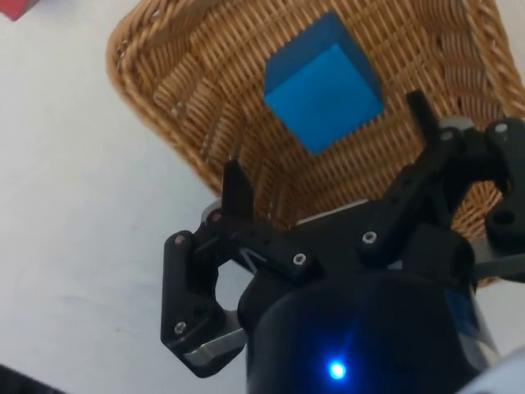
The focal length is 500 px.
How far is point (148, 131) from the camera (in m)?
0.378
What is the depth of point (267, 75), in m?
0.296
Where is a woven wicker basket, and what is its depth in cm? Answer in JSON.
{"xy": [186, 59], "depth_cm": 31.6}
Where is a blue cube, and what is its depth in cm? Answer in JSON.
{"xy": [321, 89], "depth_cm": 26.8}
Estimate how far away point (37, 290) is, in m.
0.518
